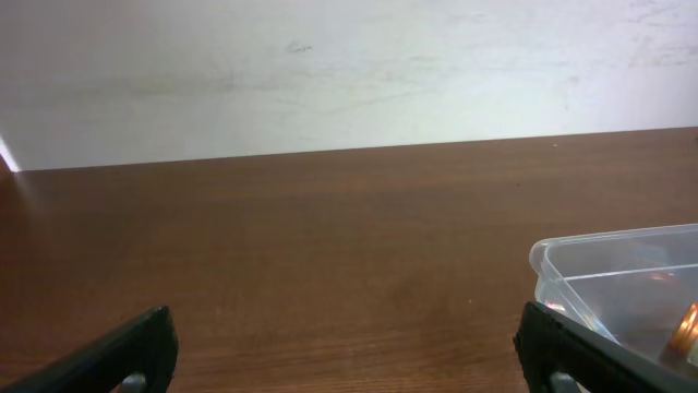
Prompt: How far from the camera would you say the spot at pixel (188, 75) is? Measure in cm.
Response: approximately 56.4 centimetres

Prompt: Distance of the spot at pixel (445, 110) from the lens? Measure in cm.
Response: approximately 60.9 centimetres

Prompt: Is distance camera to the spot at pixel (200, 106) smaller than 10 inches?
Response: nope

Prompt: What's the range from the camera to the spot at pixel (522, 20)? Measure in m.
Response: approximately 0.544 metres

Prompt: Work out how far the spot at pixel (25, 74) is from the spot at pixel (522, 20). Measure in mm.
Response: approximately 782 millimetres

